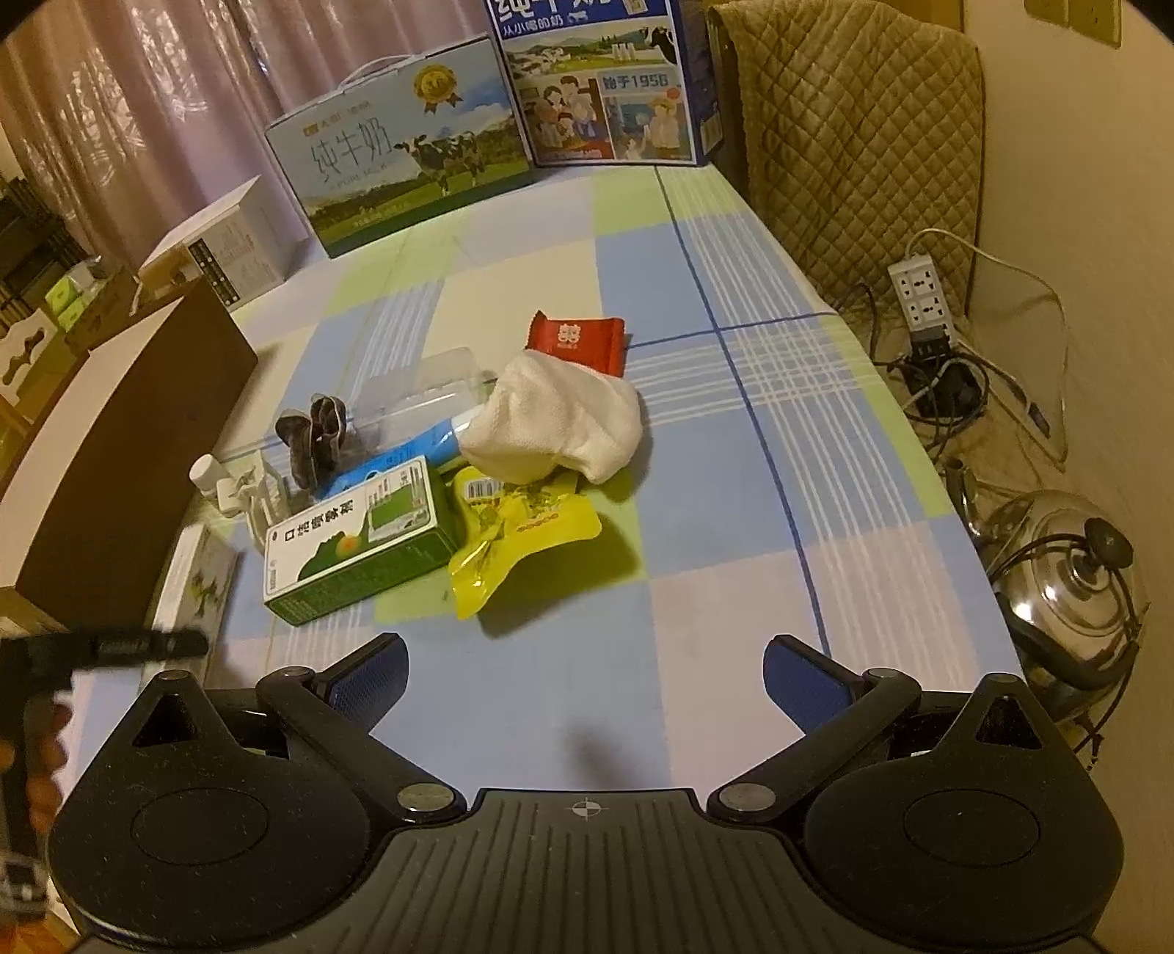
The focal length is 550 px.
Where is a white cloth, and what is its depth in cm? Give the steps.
Location: (552, 412)
Endpoints: (485, 405), (634, 452)
Size in pixels = √((634 - 485)² + (452 - 405)²) = 156 px
True size ≈ 8.1 cm
Distance from the camera = focal length × true size / size in pixels = 550 × 8.1 / 156 = 28.6 cm
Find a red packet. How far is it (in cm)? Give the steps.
Location: (593, 343)
Endpoints: (529, 332), (623, 348)
Size in pixels = √((623 - 529)² + (348 - 332)²) = 95 px
True size ≈ 6.4 cm
Distance from the camera = focal length × true size / size in pixels = 550 × 6.4 / 95 = 37.1 cm
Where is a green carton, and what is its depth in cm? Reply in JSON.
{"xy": [389, 531], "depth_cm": 27.3}
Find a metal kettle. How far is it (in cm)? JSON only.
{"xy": [1041, 544], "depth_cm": 35.0}
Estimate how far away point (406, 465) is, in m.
0.30
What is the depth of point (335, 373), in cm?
43.2
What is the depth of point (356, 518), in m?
0.28
